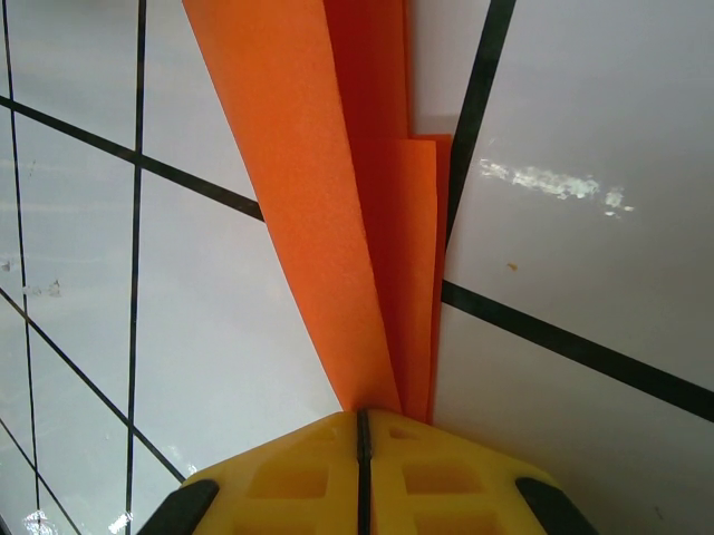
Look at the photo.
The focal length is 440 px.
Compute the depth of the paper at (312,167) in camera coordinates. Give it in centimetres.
~7.6 centimetres.

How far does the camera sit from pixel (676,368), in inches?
~2.4 inches.

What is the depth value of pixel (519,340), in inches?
~2.8 inches.

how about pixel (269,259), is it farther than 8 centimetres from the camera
Yes.

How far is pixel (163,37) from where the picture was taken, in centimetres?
~11.4 centimetres.

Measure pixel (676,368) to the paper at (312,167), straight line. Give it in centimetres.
~6.2 centimetres.

